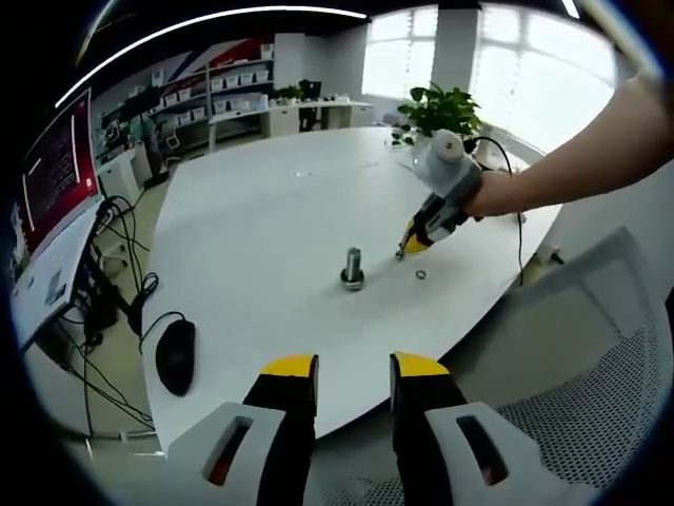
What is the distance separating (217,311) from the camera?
0.29 metres

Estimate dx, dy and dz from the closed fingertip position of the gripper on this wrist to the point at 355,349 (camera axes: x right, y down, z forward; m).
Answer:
(0.008, 0.067, 0.144)

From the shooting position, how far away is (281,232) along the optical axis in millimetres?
430

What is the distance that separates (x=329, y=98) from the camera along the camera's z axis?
325.8cm

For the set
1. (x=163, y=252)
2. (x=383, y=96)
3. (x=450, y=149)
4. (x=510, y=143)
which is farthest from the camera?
(x=383, y=96)

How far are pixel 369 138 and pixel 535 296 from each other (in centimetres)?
102.3

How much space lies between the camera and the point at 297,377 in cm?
8.1

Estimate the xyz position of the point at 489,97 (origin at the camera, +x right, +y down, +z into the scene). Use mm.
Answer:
(1809, -2088, 1937)

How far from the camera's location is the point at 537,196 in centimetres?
19.9

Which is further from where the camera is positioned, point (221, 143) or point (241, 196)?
point (221, 143)

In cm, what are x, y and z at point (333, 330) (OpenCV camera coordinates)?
(-2.4, 9.8, 28.7)

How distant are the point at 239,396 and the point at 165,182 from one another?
4064mm

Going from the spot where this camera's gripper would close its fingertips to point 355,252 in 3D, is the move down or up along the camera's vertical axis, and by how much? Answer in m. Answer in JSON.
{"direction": "up", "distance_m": 0.057}

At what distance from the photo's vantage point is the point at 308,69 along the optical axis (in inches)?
152.13

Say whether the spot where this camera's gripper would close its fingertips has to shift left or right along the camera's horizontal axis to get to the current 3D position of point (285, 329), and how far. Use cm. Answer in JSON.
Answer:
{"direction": "left", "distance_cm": 8.5}

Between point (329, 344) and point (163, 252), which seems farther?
point (163, 252)

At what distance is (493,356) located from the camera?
0.835ft

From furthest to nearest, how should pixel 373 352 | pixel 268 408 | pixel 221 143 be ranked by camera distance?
1. pixel 221 143
2. pixel 373 352
3. pixel 268 408

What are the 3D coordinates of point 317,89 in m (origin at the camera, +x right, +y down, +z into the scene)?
(-0.600, -3.000, 3.137)

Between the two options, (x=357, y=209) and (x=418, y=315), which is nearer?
(x=418, y=315)

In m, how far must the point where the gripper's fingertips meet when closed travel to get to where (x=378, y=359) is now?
0.16

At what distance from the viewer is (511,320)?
0.972 feet

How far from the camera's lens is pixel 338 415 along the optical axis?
205 mm

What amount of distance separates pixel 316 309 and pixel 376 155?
713 mm

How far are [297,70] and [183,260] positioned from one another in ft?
18.66

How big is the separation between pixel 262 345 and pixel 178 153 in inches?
217.41

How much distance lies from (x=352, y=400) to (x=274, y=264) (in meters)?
0.25
